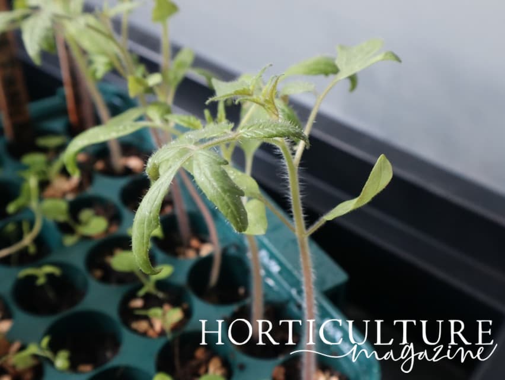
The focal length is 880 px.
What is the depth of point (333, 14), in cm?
43.9
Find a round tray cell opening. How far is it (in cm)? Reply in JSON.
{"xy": [86, 339], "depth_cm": 42.5}
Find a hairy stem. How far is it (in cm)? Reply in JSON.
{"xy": [98, 104], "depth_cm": 45.5}
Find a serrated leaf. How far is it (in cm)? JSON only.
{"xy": [150, 217], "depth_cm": 29.3}
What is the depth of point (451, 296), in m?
0.455
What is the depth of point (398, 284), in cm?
47.5
